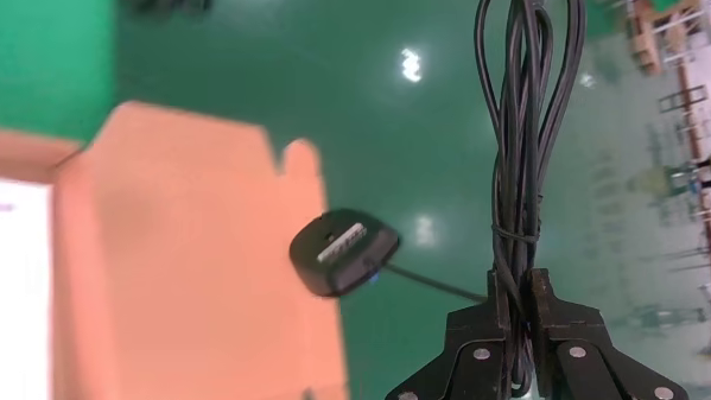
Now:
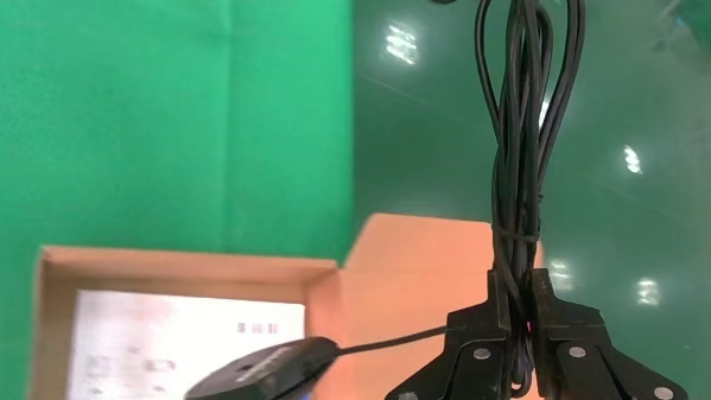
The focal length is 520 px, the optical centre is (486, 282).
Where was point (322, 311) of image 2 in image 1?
[67, 196]
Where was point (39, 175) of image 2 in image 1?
out of view
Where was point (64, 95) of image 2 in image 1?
out of view
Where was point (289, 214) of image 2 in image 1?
[31, 96]
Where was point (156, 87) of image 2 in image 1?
out of view
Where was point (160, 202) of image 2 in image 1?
out of view
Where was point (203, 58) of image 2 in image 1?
out of view
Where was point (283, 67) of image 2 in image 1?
out of view
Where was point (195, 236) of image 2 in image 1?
out of view
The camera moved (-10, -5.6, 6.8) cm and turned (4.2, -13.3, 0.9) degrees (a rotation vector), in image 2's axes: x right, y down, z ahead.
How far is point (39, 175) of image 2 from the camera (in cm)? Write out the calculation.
In image 1: out of view, so can't triangulate
Estimated depth ≈ 32.1 cm
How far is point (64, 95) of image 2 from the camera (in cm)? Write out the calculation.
In image 1: out of view, so can't triangulate
Estimated depth ≈ 34.1 cm
